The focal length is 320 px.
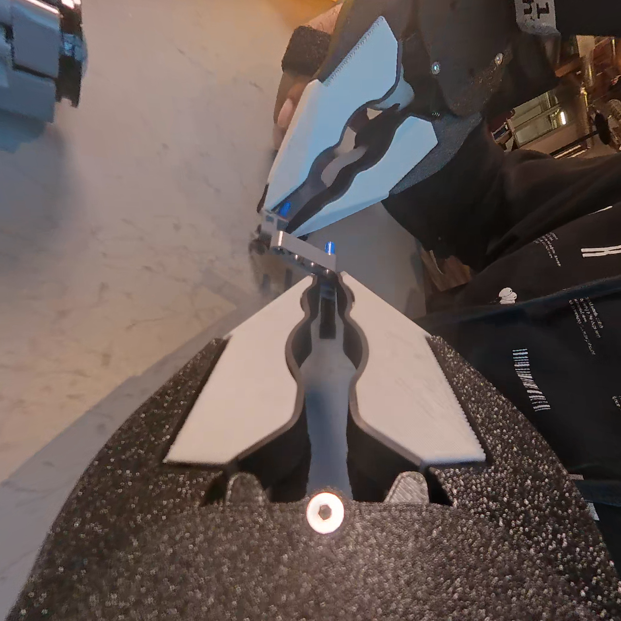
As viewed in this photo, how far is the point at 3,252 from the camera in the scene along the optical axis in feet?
0.316

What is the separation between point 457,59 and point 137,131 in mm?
157

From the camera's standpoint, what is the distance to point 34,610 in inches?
1.91

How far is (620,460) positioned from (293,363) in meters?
0.217

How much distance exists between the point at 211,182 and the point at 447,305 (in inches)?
10.22

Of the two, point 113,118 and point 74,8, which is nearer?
point 74,8

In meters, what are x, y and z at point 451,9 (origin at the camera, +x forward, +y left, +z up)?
(0.145, -0.067, 0.142)

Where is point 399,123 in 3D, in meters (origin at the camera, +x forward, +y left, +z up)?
(0.163, -0.048, 0.098)

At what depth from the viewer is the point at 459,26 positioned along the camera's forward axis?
15.0 cm

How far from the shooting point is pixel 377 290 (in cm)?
26.6

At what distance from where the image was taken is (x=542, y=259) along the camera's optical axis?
267 millimetres

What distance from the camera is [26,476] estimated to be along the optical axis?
0.086 m

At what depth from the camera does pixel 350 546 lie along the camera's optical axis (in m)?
0.048

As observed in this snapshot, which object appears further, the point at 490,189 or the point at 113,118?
the point at 490,189

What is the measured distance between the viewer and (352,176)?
166 millimetres

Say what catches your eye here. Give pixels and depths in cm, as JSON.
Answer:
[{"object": "beam", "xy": [308, 255], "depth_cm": 13.3}]

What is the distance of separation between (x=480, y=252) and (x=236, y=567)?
411 millimetres
